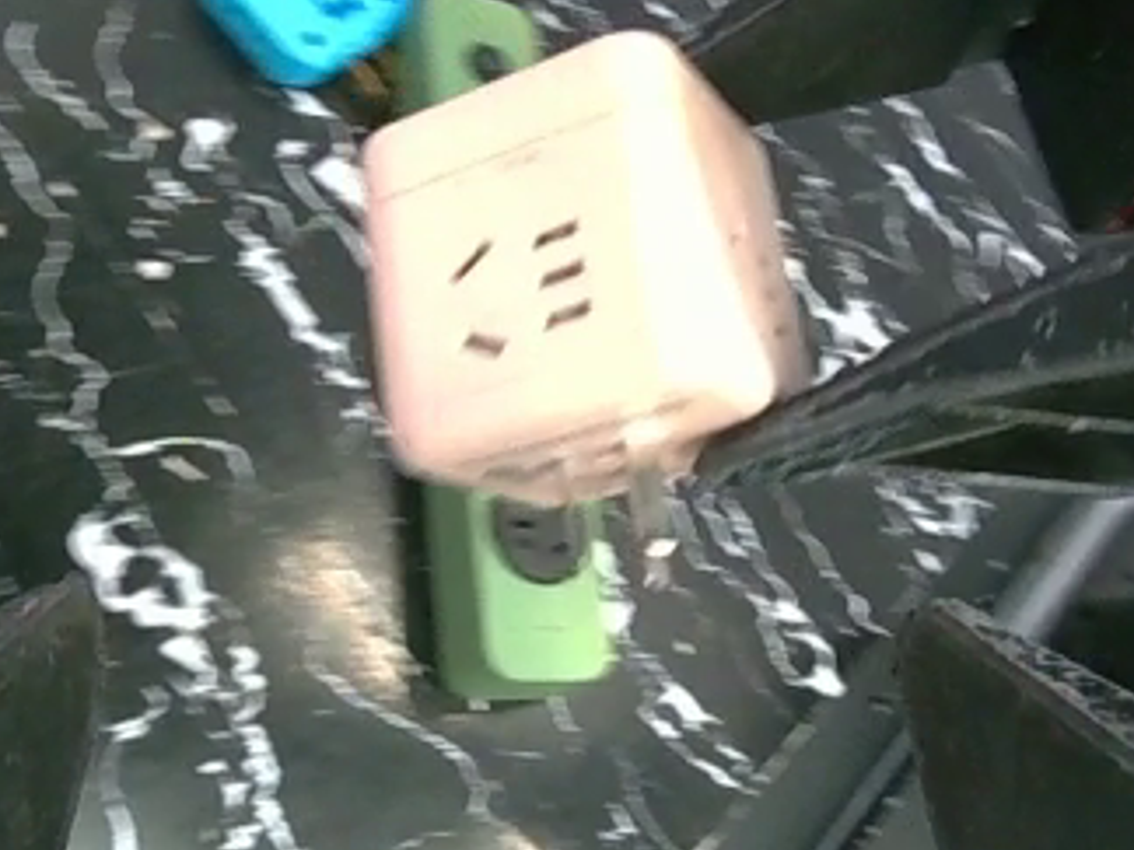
Prompt: If both were identical tools, which would look larger to this wrist camera, the cube at x=582, y=309 or the green power strip?
[A] the cube
[B] the green power strip
Response: A

Prompt: With focus locked on the cube at x=582, y=309, does the green power strip sit behind the focus or in front of the focus?
[A] behind the focus
[B] in front of the focus
Response: A

